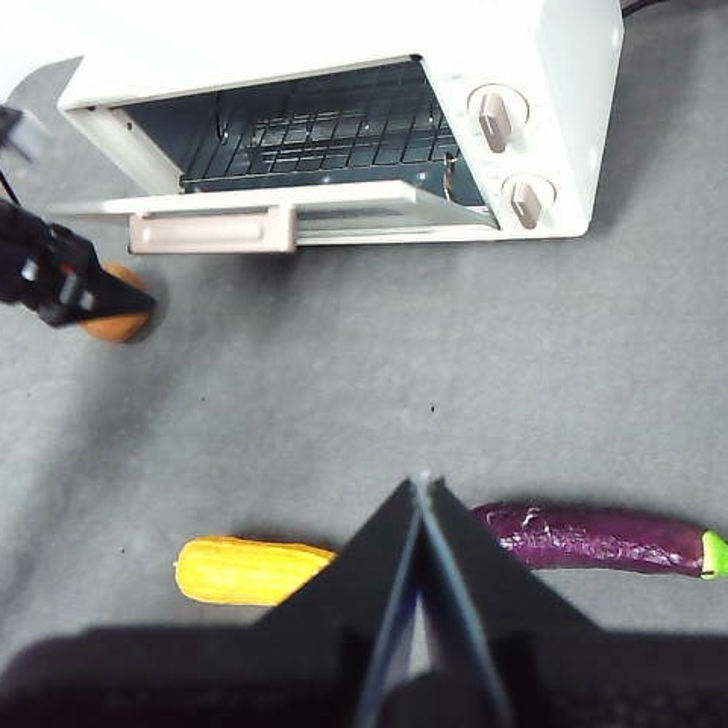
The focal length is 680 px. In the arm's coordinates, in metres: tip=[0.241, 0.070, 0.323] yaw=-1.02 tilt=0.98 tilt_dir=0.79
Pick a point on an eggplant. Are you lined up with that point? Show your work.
Eggplant: pixel (552, 537)
Going straight down, the gripper lands at: (607, 696)
Gap right in the image ≈ -0.016 m
Gap up in the image ≈ 0.078 m
Image right, in the arm's axes = (cos(yaw), sin(yaw)) = (cos(-1.02), sin(-1.02)) = (0.523, -0.852)
Image up, in the arm's axes = (-sin(yaw), cos(yaw)) = (0.852, 0.523)
Move = gap right × image right + gap up × image up = -0.016 × (0.523, -0.852) + 0.078 × (0.852, 0.523) = (0.058, 0.054) m
Goal = tip + move = (0.241, 0.070) + (0.058, 0.054) = (0.299, 0.124) m
Distance to move = √(0.058² + 0.054²) = 0.079 m
Lined up (within 0.02 m)? 0.079 ≥ 0.02, so no
